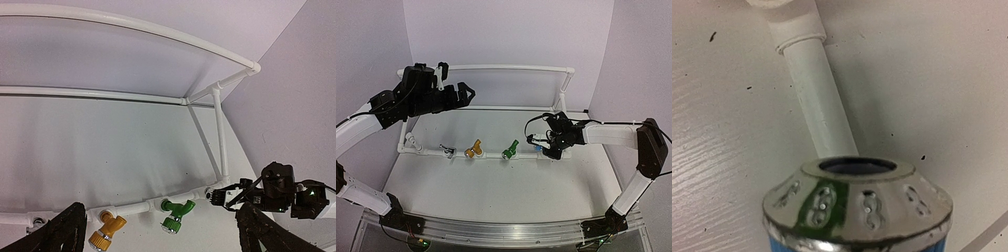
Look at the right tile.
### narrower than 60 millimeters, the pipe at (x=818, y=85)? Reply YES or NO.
YES

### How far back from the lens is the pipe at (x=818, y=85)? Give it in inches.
It's about 5 inches away.

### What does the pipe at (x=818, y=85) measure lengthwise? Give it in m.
0.07 meters, roughly.

